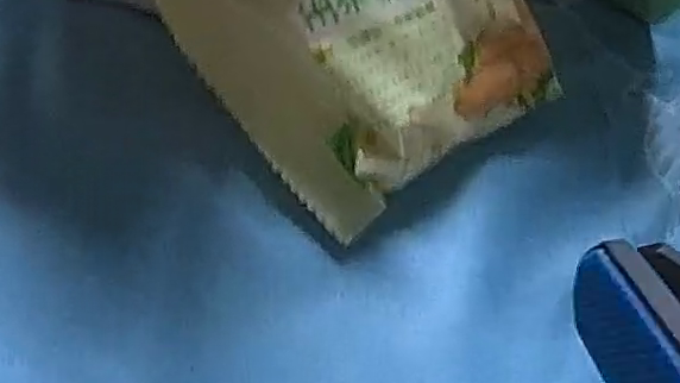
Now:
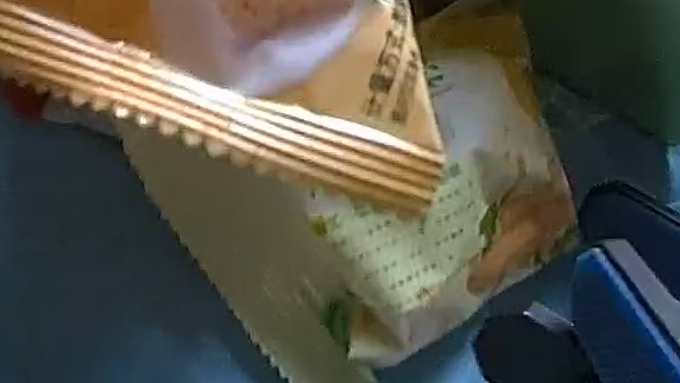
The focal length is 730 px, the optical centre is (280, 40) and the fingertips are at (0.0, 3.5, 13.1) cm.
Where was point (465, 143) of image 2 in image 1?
out of view
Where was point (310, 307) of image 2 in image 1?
[321, 135]
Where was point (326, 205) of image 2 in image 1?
[322, 35]
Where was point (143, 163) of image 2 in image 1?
[174, 21]
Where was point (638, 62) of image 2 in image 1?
out of view
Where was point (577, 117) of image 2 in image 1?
out of view
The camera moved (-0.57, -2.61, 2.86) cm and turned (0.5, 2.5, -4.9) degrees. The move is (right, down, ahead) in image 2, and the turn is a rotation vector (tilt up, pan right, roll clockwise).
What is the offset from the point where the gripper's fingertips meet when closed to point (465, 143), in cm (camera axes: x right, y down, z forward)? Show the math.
In image 1: out of view, so can't triangulate
Estimated depth ≈ 12.9 cm
Right of the camera ≈ 3.4 cm
Down from the camera ≈ 1.9 cm
From the fingertips = (right, down, depth) − fingertips = (3.4, 1.9, 12.9) − (0.0, 3.5, 13.1) = (3.4, -1.6, -0.2) cm
Between the fingers? maybe
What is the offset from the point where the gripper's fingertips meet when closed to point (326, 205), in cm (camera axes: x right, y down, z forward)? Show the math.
In image 1: (322, 35)
Lens distortion: small
Without the rotation = (322, 35) rotated by (-0.5, -2.5, 4.9) degrees = (290, 44)
Shift in y = 44 − 205 = -161 px
Pixels from centre = 44 − 40 = 4 px
Depth = (focal length × move down − pixels from centre × move ahead) / shift = (730 × (-2.61) − 4 × 2.86) / (-161) = (-1905.3 − 11.44) / (-161) = -1916.74 / (-161) = 11.9 cm
Right of the camera = (x − centre x) × depth / focal length = (326 − 280) × 11.9 / 730 = 0.7 cm
Down from the camera = (y − centre y) × depth / focal length = (205 − 40) × 11.9 / 730 = 2.7 cm
From the fingertips = (right, down, depth) − fingertips = (0.7, 2.7, 11.9) − (0.0, 3.5, 13.1) = (0.7, -0.8, -1.2) cm
Between the fingers? maybe
